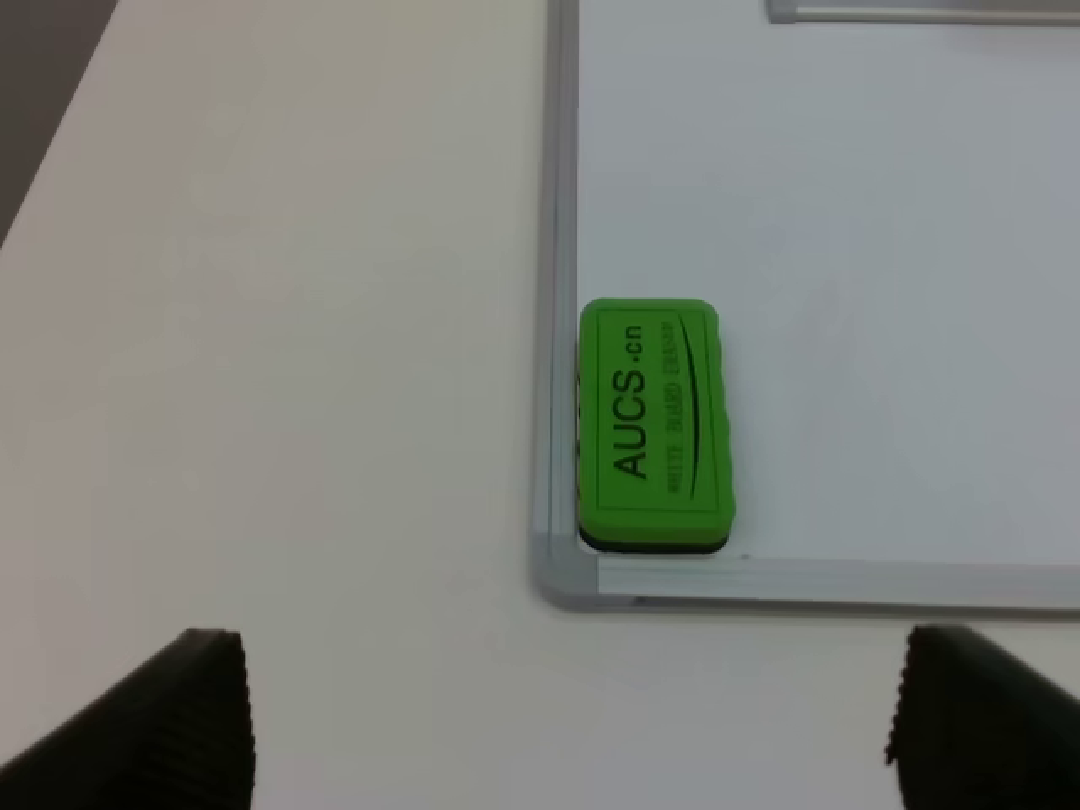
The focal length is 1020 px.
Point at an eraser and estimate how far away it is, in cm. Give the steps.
Location: (655, 424)
Edges: (579, 426), (728, 426)
Size in pixels = 728 − 579 = 149 px
Physical size ≈ 5.7 cm
Distance from the camera = focal length × physical size / size in pixels = 1020 × 5.7 / 149 = 39.0 cm
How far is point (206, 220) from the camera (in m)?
0.49
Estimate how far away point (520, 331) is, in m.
0.45
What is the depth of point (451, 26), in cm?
56.3
